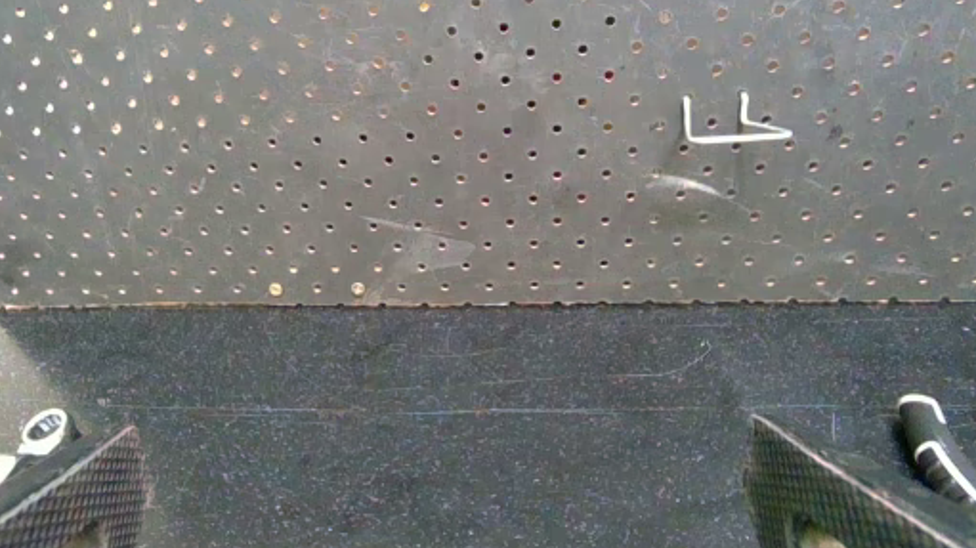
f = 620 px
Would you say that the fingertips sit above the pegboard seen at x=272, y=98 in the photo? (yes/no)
no
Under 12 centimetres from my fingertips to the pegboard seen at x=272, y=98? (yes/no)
no
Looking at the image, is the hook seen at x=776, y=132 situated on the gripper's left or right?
right
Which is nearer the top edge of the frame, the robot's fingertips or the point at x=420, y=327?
the point at x=420, y=327
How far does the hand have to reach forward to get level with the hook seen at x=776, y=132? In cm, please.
about 23.9 centimetres
